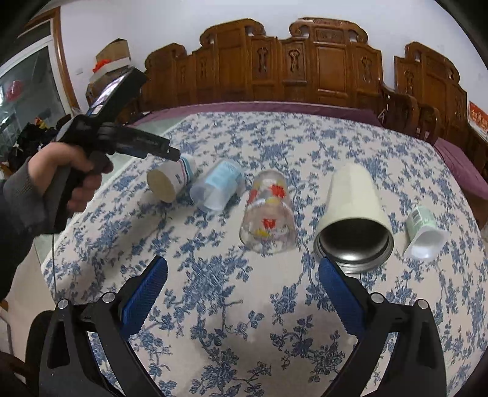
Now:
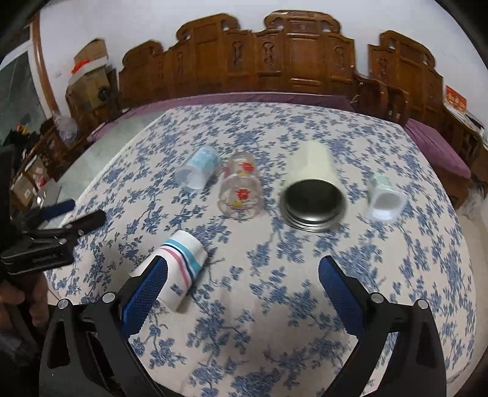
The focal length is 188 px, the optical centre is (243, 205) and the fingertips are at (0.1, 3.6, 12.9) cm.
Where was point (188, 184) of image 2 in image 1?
[205, 203]
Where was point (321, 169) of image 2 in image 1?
[367, 201]
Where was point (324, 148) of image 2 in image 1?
[366, 173]
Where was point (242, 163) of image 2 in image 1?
[271, 186]
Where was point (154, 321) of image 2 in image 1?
[155, 360]
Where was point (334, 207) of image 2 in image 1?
[376, 245]
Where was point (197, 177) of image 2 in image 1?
[216, 196]
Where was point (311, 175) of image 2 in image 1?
[357, 208]
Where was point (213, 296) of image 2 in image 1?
[226, 344]
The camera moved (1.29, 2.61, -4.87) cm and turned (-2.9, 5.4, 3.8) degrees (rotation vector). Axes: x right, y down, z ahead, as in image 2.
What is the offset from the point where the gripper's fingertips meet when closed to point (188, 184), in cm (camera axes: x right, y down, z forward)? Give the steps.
Match in image 1: (205, 203)
Lens distortion: too large to triangulate
Estimated depth ≈ 34.0 cm
Right of the camera ≈ -10.2 cm
Down from the camera ≈ -3.9 cm
Offset = (right, down, depth) - fingertips = (-10.2, -3.9, 34.0) - (0.1, 3.6, 12.9) = (-10.3, -7.5, 21.1) cm
Between the fingers? no
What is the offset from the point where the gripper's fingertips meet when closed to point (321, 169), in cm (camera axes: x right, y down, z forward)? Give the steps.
Match in image 1: (367, 201)
Lens distortion: too large to triangulate
Estimated depth ≈ 21.7 cm
Right of the camera ≈ 9.8 cm
Down from the camera ≈ -4.5 cm
Offset = (right, down, depth) - fingertips = (9.8, -4.5, 21.7) - (0.1, 3.6, 12.9) = (9.7, -8.1, 8.8) cm
Between the fingers? no
